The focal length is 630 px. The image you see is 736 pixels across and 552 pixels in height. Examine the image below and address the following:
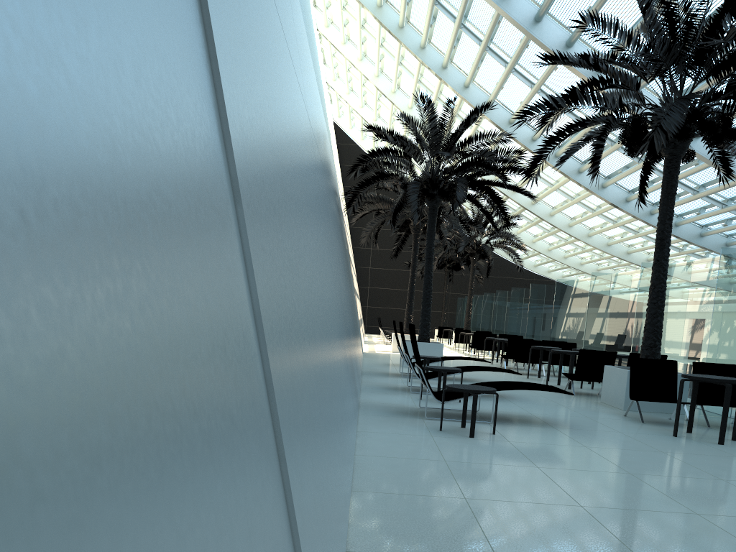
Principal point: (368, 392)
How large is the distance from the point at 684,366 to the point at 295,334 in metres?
11.0

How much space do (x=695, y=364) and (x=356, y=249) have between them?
3238cm

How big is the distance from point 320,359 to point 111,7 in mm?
2591

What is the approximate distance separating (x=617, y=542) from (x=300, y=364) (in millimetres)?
2355

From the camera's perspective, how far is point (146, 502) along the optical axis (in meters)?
0.79

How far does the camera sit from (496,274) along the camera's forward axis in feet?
132

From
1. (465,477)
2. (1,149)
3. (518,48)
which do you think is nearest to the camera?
(1,149)

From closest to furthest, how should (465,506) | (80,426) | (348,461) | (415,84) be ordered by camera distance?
1. (80,426)
2. (465,506)
3. (348,461)
4. (415,84)

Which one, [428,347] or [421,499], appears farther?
[428,347]

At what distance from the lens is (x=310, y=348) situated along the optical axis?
9.76 feet

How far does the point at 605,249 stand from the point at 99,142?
29.5 m

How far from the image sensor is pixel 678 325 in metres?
11.9

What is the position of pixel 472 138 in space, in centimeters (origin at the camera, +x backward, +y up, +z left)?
(-1541, 625, -257)

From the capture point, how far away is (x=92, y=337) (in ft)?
2.32

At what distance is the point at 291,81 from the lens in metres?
4.56

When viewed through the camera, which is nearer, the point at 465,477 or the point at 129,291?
the point at 129,291

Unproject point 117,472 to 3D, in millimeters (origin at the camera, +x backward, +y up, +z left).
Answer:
(-720, -92, 288)

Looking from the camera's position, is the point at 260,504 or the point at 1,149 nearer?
the point at 1,149

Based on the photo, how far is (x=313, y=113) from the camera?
25.5 ft

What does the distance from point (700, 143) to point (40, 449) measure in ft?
59.3

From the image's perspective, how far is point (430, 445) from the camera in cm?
614

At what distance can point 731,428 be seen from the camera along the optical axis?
888 centimetres

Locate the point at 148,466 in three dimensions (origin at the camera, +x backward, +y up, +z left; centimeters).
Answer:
(-82, -10, 29)
